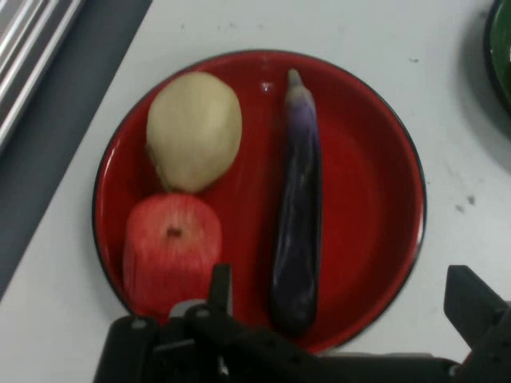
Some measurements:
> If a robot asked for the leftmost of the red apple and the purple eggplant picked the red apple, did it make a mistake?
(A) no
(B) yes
A
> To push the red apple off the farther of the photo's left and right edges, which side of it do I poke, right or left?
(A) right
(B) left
B
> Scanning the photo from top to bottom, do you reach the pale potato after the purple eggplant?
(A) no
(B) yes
A
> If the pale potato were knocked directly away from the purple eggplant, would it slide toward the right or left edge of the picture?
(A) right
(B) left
B
